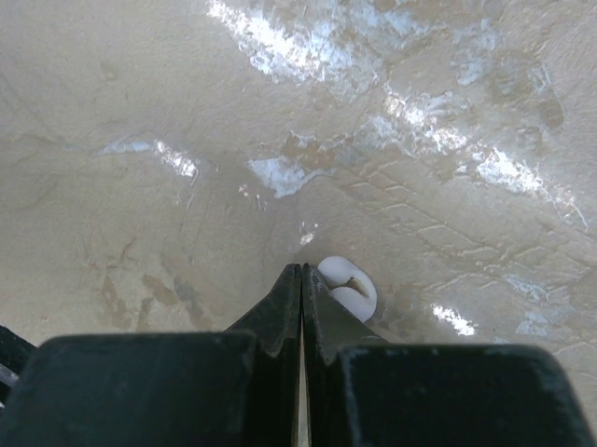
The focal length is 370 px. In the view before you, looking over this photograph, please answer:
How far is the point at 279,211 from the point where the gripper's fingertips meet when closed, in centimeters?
2.7

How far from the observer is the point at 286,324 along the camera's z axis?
85 millimetres

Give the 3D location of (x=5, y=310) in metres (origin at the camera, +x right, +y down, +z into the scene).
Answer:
(-0.155, 0.042, 0.186)

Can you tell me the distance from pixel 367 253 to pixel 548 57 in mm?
92

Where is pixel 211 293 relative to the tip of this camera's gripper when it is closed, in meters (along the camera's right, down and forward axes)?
(-0.041, 0.011, 0.013)

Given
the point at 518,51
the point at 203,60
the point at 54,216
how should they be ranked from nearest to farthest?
the point at 518,51
the point at 203,60
the point at 54,216

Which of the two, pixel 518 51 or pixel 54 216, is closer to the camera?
pixel 518 51

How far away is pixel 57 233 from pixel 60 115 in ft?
0.179

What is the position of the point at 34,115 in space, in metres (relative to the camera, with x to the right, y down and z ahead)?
(-0.122, -0.051, 0.163)

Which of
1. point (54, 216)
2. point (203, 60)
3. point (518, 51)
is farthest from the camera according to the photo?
point (54, 216)

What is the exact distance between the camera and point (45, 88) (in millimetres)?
160

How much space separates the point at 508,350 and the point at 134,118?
16.3 cm

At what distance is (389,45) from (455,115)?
3.5cm

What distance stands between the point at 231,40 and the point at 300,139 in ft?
0.153

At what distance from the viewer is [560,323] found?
5.41 inches

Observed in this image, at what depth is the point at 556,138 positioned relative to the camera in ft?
0.416

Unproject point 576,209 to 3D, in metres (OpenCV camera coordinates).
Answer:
(0.097, -0.007, 0.129)

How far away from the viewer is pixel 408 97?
0.134m

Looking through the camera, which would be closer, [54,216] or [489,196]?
[489,196]

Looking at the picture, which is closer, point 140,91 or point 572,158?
point 572,158

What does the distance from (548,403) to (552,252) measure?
126mm

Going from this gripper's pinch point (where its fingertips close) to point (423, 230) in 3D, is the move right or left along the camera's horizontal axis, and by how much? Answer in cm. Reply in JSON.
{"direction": "right", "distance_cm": 4.7}

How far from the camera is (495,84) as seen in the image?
0.418 feet

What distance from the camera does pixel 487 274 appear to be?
0.457 feet

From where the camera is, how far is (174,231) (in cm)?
16.0

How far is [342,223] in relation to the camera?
0.146m

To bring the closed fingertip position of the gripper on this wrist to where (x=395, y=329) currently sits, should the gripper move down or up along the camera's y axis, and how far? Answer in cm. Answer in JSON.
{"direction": "down", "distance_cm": 2.3}
